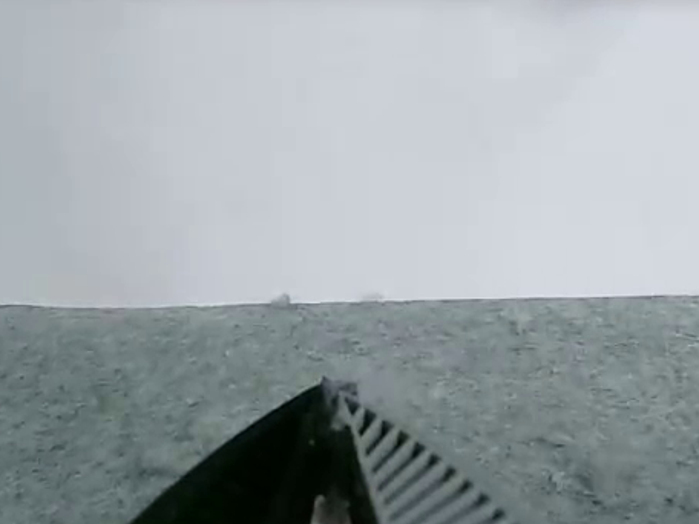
The nearer to the camera, of point (129,238) and point (459,412), is point (459,412).
The nearer to the camera, of point (624,302) and point (681,494), is point (681,494).
The camera sees point (172,365) at a depth of 0.385 m.
Point (405,144) is at a depth of 0.434 m.
Taking depth into account, point (405,144) and point (681,494) are 0.248 m apart.
